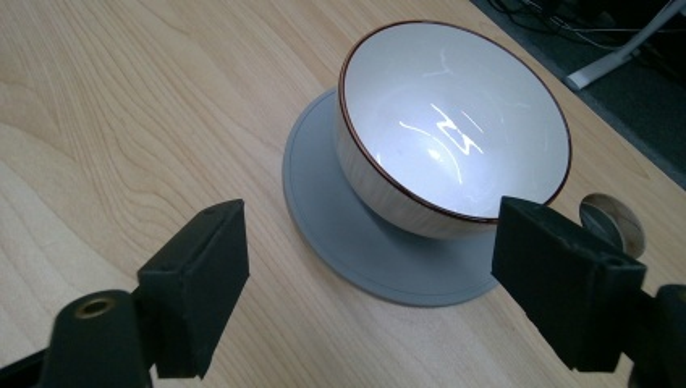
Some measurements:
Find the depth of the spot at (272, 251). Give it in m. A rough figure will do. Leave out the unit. 0.19
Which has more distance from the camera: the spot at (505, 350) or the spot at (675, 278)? spot at (675, 278)
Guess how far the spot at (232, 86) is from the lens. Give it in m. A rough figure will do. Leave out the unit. 0.23
